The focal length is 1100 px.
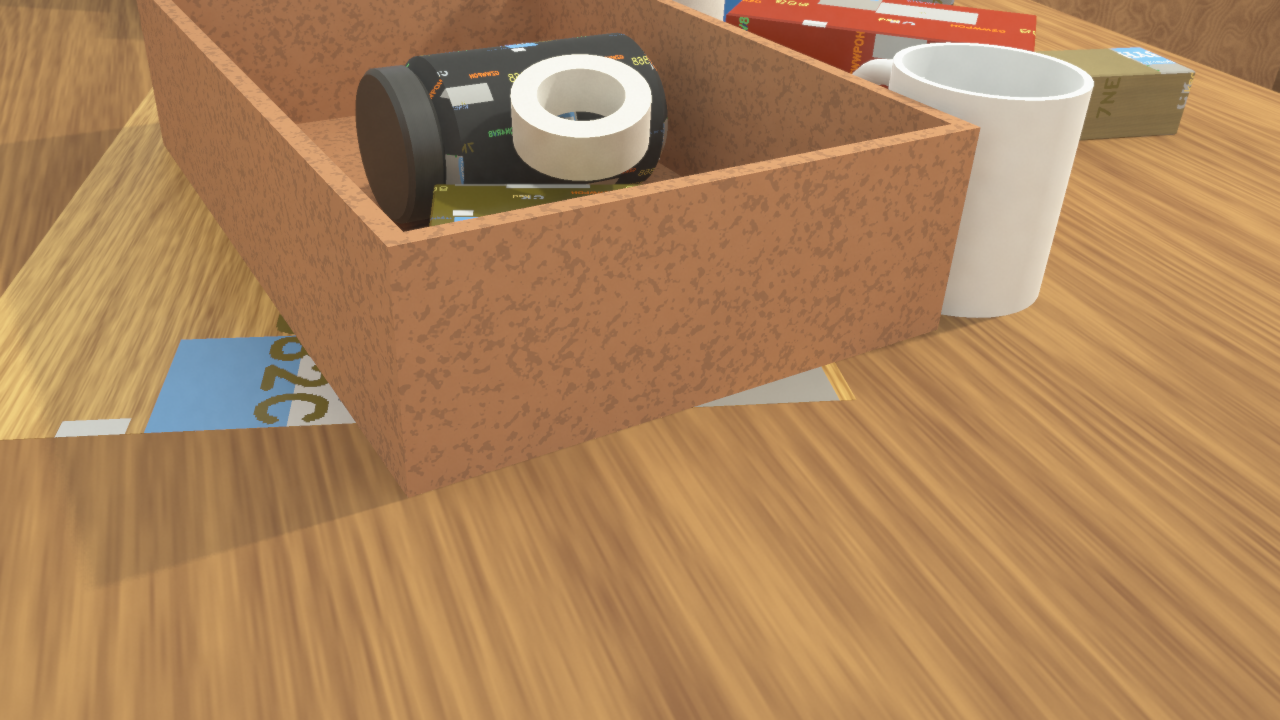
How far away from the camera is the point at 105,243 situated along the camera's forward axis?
1.384 feet

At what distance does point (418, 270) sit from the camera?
0.267 meters

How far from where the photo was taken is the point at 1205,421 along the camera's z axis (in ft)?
1.148

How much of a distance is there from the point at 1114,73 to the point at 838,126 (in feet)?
0.790

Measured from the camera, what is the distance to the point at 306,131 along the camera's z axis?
0.527 meters

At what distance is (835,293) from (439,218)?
137 millimetres

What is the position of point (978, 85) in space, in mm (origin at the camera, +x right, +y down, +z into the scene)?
(130, -106, 424)

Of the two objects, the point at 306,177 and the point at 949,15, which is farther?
the point at 949,15

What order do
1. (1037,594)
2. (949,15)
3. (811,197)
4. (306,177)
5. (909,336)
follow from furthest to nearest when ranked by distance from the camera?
(949,15) > (909,336) > (811,197) > (306,177) > (1037,594)

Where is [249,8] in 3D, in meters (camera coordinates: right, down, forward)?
(-0.177, -0.159, 0.499)

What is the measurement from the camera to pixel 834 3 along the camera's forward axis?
48.6cm

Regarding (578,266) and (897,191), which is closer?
(578,266)

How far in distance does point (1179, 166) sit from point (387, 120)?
39.0cm

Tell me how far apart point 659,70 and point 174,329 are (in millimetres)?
239

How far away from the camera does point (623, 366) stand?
31.9cm

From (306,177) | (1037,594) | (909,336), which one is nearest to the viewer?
(1037,594)

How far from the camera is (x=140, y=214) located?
0.446 metres

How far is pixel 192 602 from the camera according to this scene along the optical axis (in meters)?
0.262

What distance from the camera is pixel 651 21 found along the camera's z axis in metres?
0.490

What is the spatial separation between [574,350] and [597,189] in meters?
0.119

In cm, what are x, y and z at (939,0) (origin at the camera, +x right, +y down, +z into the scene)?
(17.5, -21.0, 64.4)

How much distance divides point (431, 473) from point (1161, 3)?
1.865 meters
